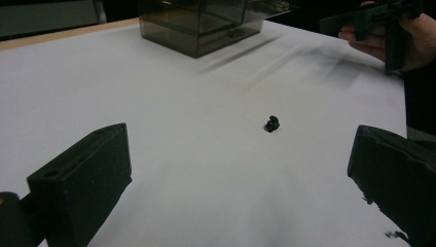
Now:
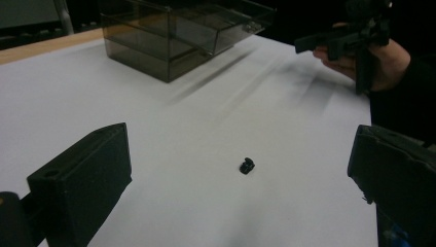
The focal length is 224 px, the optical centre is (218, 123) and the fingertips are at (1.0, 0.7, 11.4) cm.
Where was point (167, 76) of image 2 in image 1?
[195, 52]
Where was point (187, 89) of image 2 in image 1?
[214, 63]
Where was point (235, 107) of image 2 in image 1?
[261, 80]
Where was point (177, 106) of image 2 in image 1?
[203, 77]
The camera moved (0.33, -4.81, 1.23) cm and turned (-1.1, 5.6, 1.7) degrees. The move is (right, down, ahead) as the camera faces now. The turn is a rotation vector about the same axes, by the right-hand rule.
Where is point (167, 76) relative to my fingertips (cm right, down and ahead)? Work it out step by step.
Same point in image 1: (195, 52)
Lens distortion: small
Corrected for the turn = (195, 52) rotated by (1.1, -5.6, -1.7) degrees = (170, 47)
Shift in y = 47 - 76 = -29 px
Pixels from centre = 47 - 123 = -76 px
Depth = (focal length * move down - pixels from centre * move ahead) / shift = (224 * (-4.81) - (-76) * 1.23) / (-29) = (-1077.44 - (-93.48)) / (-29) = -983.96 / (-29) = 33.9 cm
Right of the camera = (x - centre x) * depth / focal length = (167 - 218) * 33.9 / 224 = -7.7 cm
Down from the camera = (y - centre y) * depth / focal length = (76 - 123) * 33.9 / 224 = -7.1 cm
From the fingertips = (right, down, depth) - fingertips = (-7.7, -7.1, 33.9) - (1.0, 0.7, 11.4) = (-8.7, -7.8, 22.5) cm
Between the fingers? no
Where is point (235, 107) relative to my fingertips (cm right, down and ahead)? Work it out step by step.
Same point in image 1: (261, 80)
Lens distortion: small
Corrected for the turn = (261, 80) rotated by (1.1, -5.6, -1.7) degrees = (237, 75)
Shift in y = 75 - 107 = -32 px
Pixels from centre = 75 - 123 = -48 px
Depth = (focal length * move down - pixels from centre * move ahead) / shift = (224 * (-4.81) - (-48) * 1.23) / (-32) = (-1077.44 - (-59.04)) / (-32) = -1018.4 / (-32) = 31.8 cm
Right of the camera = (x - centre x) * depth / focal length = (235 - 218) * 31.8 / 224 = 2.4 cm
Down from the camera = (y - centre y) * depth / focal length = (107 - 123) * 31.8 / 224 = -2.3 cm
From the fingertips = (right, down, depth) - fingertips = (2.4, -2.3, 31.8) - (1.0, 0.7, 11.4) = (1.4, -3.0, 20.4) cm
Between the fingers? no
